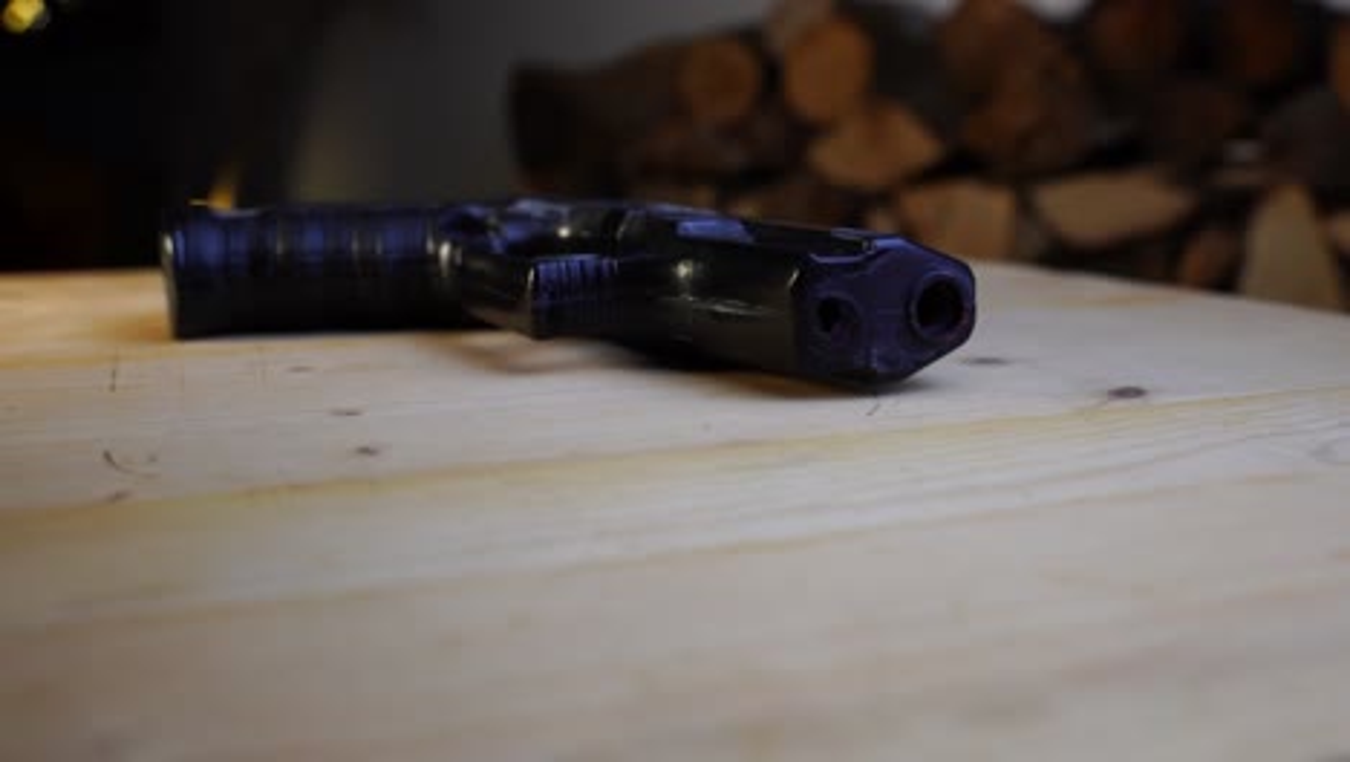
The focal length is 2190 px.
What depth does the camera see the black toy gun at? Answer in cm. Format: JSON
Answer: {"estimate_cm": 44.3}
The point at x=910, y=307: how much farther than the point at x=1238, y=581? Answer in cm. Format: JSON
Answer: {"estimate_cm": 9.2}
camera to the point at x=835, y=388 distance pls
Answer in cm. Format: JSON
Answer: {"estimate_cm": 42.2}
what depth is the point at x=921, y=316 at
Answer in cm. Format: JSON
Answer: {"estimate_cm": 42.1}
